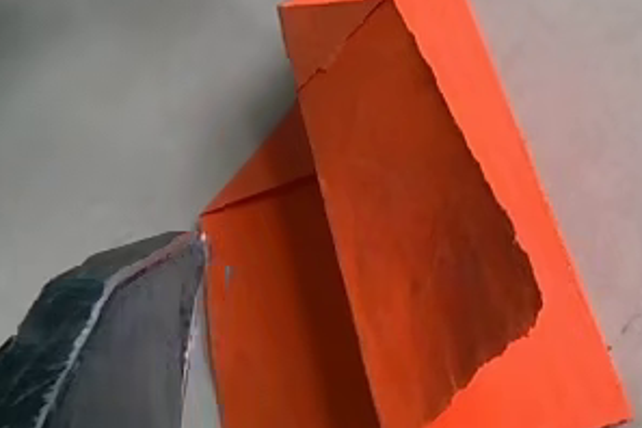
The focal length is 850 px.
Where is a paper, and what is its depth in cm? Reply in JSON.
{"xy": [405, 336], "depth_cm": 14.2}
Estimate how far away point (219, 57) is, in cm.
25.1
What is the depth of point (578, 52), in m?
0.208
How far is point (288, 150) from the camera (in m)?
0.220
